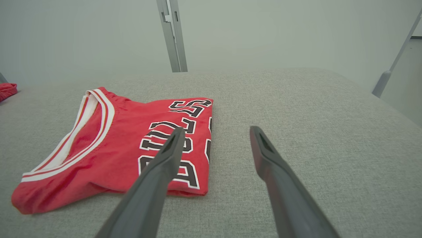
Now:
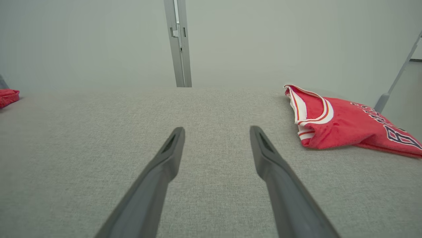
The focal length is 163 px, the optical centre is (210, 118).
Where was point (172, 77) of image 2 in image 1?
[168, 64]
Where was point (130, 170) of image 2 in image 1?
hidden
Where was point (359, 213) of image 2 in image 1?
[342, 180]
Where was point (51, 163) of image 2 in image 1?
[46, 146]
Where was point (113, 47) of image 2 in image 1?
[106, 37]
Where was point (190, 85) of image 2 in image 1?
[186, 71]
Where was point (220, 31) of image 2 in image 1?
[212, 13]
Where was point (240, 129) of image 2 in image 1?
[229, 107]
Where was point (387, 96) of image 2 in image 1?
[389, 74]
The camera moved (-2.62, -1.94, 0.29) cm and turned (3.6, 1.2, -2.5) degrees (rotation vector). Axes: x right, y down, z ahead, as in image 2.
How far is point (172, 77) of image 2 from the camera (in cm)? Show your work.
In image 1: (168, 64)
Lens distortion: small
Corrected for the turn = (168, 64) rotated by (-3.6, -1.2, 2.5) degrees = (167, 73)
Parallax in x = 167 - 172 = -5 px, too small to triangulate
Estimated depth ~ 77.7 cm
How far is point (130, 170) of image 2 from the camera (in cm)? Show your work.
In image 1: hidden, so can't triangulate
Estimated depth ~ 22.6 cm
